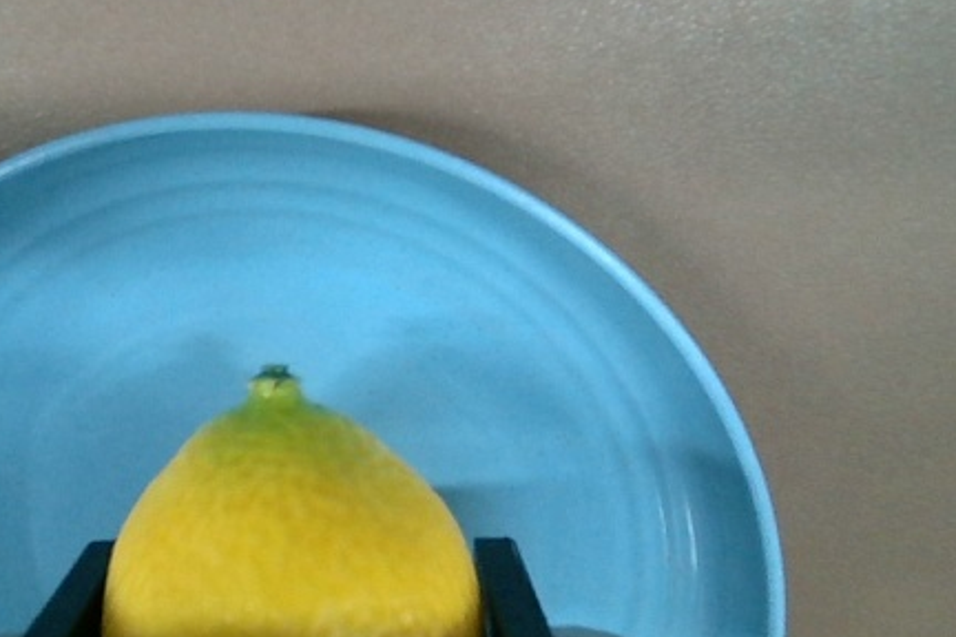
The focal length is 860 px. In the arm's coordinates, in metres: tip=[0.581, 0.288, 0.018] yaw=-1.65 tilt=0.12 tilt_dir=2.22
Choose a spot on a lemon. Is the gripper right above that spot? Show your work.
Lemon: pixel (293, 609)
Where the gripper would land: (317, 512)
Gap right in the image ≈ 0.007 m, after correcting for the viewing angle (in raw pixels, the point is left of the landing spot)
Gap up in the image ≈ 0.025 m, after correcting for the viewing angle (in raw pixels, the point is below the landing spot)
Image right, in the arm's axes = (cos(yaw), sin(yaw)) = (cos(-1.65), sin(-1.65)) = (-0.079, -0.997)
Image up, in the arm's axes = (-sin(yaw), cos(yaw)) = (0.997, -0.079)
Move = gap right · image right + gap up · image up = 0.007 · (-0.079, -0.997) + 0.025 · (0.997, -0.079) = (0.024, -0.009) m
Target = tip + move = (0.581, 0.288) + (0.024, -0.009) = (0.605, 0.279) m
Length of the move = √(0.024² + (-0.009)²) = 0.026 m
Lined up (within 0.02 m)? 0.026 ≥ 0.02, so no
